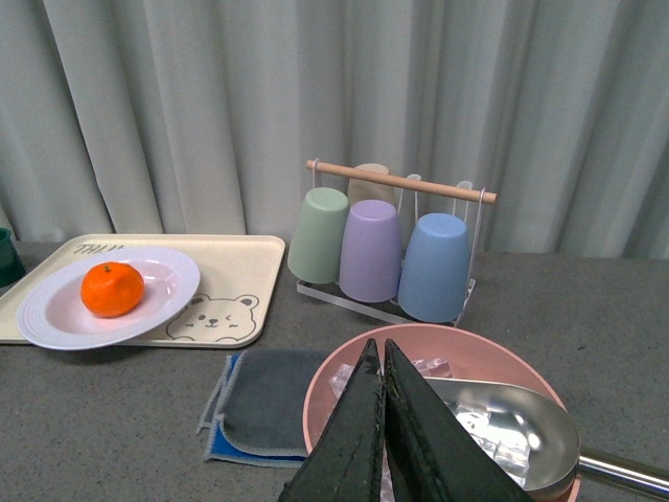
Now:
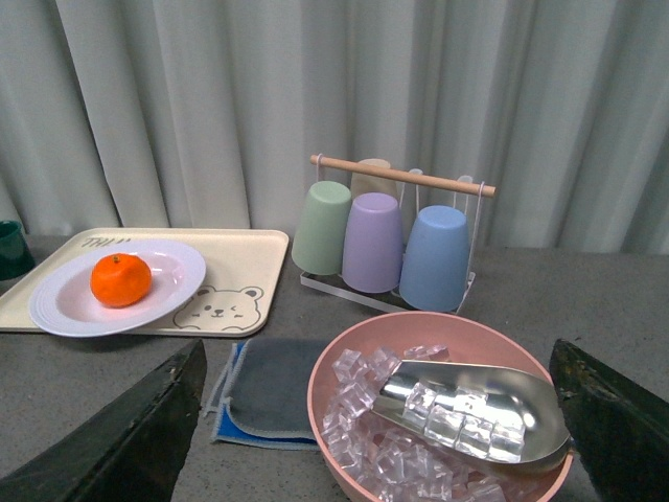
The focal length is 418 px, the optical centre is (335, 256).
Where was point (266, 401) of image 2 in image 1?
[261, 416]
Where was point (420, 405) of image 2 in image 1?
hidden
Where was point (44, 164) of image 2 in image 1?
[34, 170]
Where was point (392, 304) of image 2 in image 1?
[390, 313]
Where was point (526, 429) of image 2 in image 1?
[531, 450]
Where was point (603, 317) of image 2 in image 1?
[606, 325]
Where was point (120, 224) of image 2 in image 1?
[113, 230]
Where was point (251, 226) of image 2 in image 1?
[246, 231]
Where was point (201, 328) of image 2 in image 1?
[194, 339]
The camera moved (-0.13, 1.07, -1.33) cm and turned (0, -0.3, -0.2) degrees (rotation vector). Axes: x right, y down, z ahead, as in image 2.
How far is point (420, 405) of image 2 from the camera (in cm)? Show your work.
Same point in image 1: hidden, so can't triangulate
Depth by eye: about 33.8 cm
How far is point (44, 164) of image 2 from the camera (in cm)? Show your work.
Same point in image 1: (34, 170)
Lens distortion: small
Without the rotation = (34, 170) rotated by (0, 0.3, 0.2) degrees = (38, 169)
Disparity in x = 38 - 44 = -6 px, too small to triangulate
Depth by eye: about 68.2 cm
